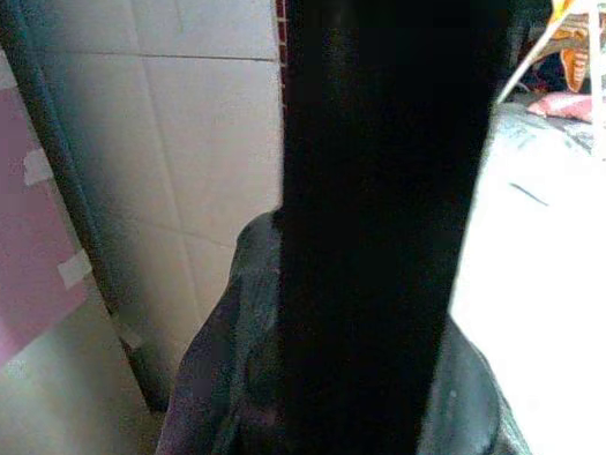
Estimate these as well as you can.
the spot at pixel x=560, y=372/the spot at pixel x=500, y=75 closer to camera	the spot at pixel x=500, y=75
range to the spot at pixel x=551, y=359	101.7 cm
measured depth of the spot at pixel x=211, y=351	6.5 cm
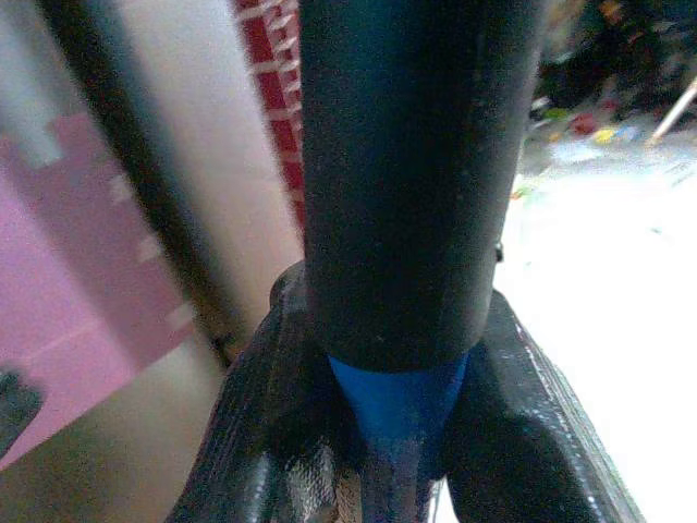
range to the spot at pixel x=258, y=350	6.6 cm
measured depth of the spot at pixel x=278, y=330	6.7 cm
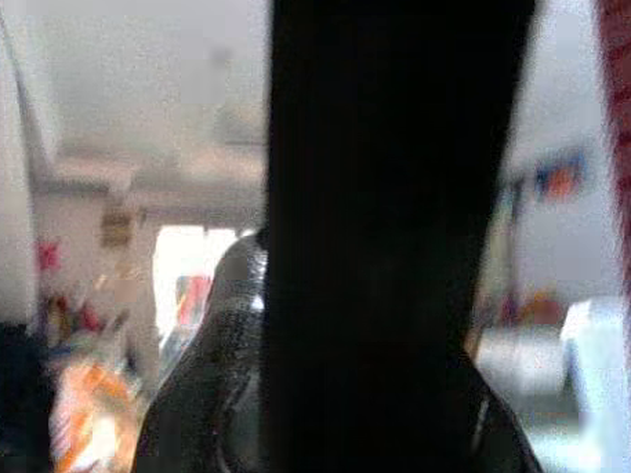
range to the spot at pixel x=326, y=215	6.0 cm
measured depth of the spot at pixel x=374, y=236	6.0 cm
